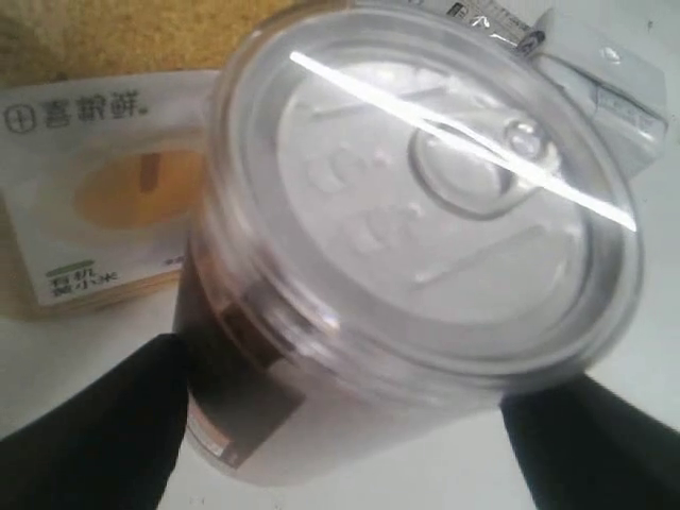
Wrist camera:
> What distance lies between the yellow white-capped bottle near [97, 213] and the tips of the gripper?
74 mm
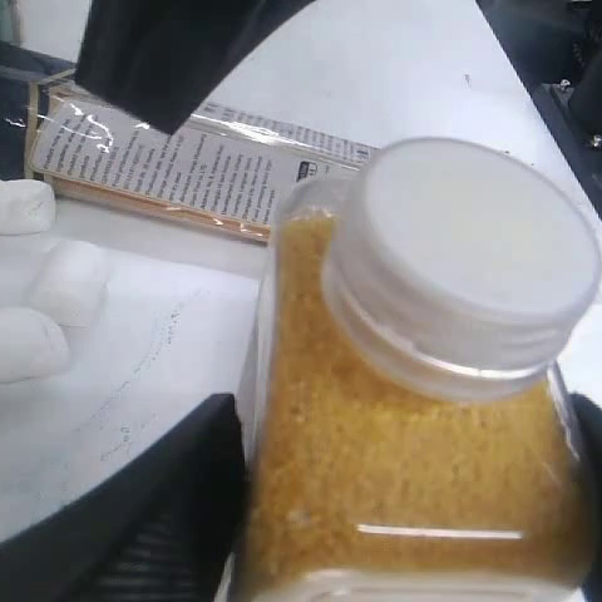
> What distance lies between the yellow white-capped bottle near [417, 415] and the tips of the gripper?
32 mm
